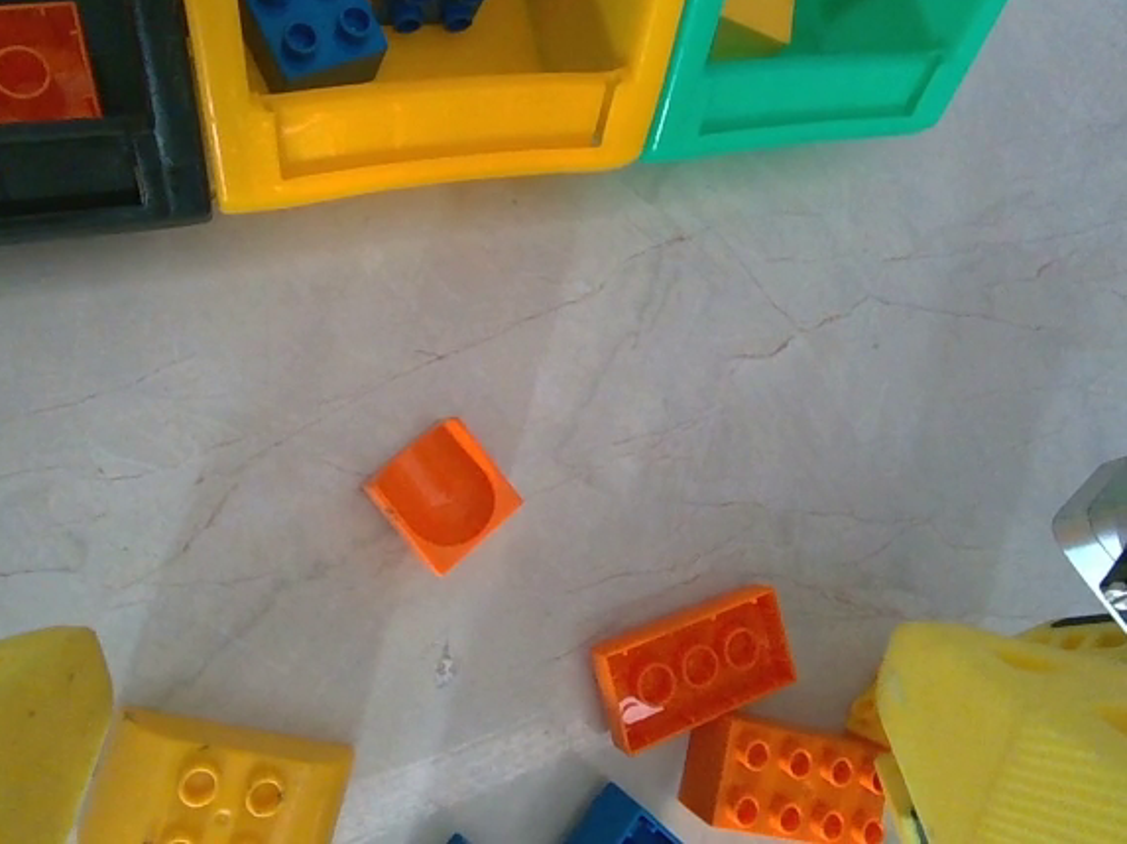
If you slide a sheet of paper down over the printed photo from its top edge, which of the small orange lego at pixel x=439, y=490 or the orange brick at pixel x=697, y=665 gets hidden first?
the small orange lego
In a swap of the orange brick at pixel x=697, y=665 and the small orange lego at pixel x=439, y=490, is the small orange lego at pixel x=439, y=490's trip across the image toward the right or left?
right
Viewed upside down, would the orange brick at pixel x=697, y=665 look higher in the photo than the small orange lego at pixel x=439, y=490?
yes
